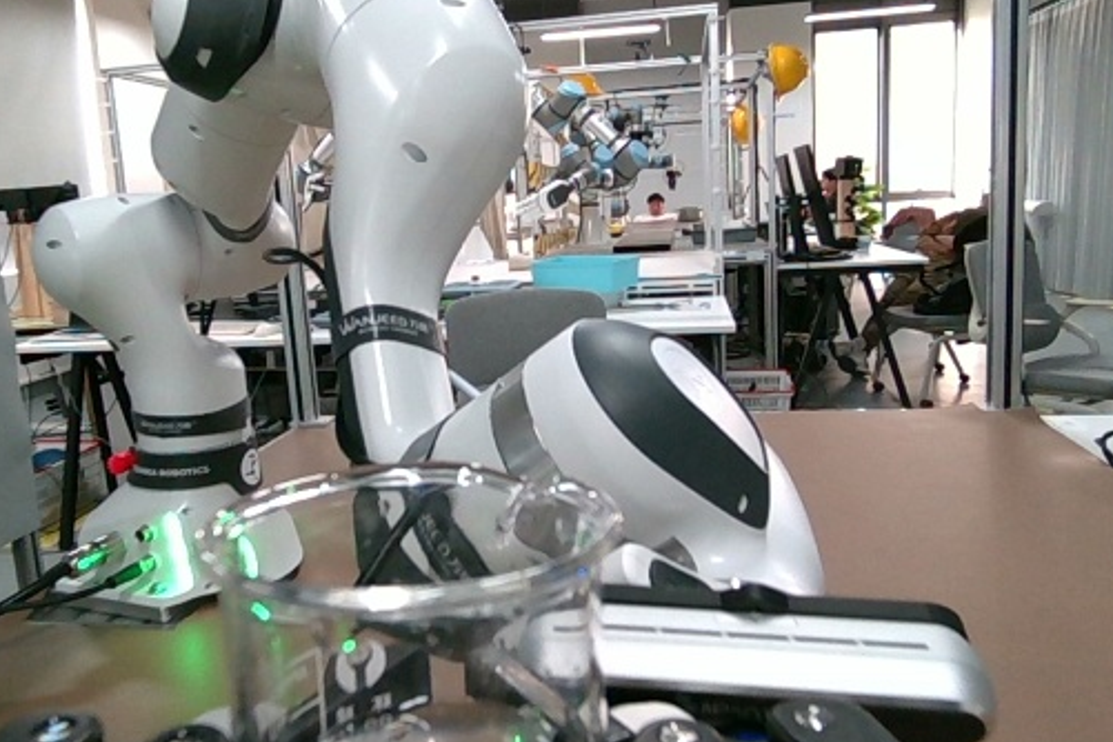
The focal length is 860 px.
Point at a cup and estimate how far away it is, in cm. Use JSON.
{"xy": [420, 707], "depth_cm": 9.5}
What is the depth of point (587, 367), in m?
0.37
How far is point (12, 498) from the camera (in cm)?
167.8
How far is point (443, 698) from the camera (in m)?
0.10
